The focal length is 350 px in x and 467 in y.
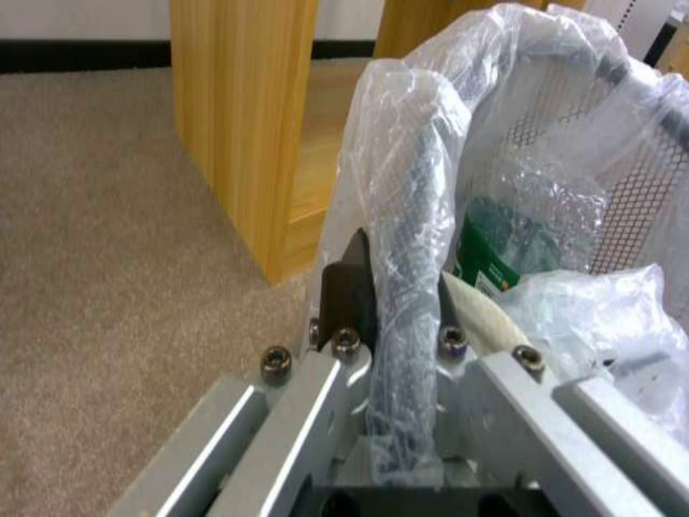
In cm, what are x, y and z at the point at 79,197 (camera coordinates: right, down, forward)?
(-43.0, -7.7, 56.2)

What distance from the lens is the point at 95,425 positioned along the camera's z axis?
1.226ft

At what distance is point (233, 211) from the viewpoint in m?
0.596

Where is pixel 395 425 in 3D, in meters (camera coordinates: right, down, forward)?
(0.013, 0.032, 0.092)

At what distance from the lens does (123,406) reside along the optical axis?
0.391 m

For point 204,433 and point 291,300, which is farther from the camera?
point 291,300

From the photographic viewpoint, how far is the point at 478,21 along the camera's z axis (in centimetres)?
12.2

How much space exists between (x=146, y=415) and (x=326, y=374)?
15.41 inches

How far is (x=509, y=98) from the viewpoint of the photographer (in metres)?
0.148

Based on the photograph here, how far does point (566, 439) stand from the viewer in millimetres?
66

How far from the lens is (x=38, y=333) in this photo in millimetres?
418

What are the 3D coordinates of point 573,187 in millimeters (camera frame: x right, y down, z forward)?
(119, -29, 181)

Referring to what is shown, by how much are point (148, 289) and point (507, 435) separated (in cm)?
52.1

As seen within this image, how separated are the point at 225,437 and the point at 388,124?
8.3 cm

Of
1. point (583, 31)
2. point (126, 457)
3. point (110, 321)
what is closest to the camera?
point (583, 31)

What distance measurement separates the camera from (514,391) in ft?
0.253

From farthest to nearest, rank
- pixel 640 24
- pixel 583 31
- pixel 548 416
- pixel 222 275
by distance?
pixel 640 24 → pixel 222 275 → pixel 583 31 → pixel 548 416

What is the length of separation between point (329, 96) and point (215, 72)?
33.4 cm

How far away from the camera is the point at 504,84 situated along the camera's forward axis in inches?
5.50

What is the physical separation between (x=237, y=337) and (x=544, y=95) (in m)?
0.428

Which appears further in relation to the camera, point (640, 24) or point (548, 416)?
point (640, 24)

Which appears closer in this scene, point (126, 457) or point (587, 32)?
point (587, 32)

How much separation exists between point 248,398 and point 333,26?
4.163ft
